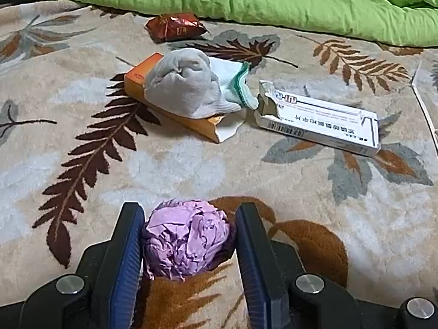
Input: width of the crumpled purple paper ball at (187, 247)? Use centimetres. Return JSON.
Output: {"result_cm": 2.8}
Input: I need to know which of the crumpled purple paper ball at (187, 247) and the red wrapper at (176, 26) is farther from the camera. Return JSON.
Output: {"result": "red wrapper"}
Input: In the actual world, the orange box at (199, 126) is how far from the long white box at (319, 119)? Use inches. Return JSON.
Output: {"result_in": 4.4}
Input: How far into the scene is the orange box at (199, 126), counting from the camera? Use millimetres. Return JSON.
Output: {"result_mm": 299}
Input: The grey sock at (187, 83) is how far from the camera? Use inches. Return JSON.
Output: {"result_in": 10.1}
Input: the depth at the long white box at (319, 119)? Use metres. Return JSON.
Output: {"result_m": 0.320}
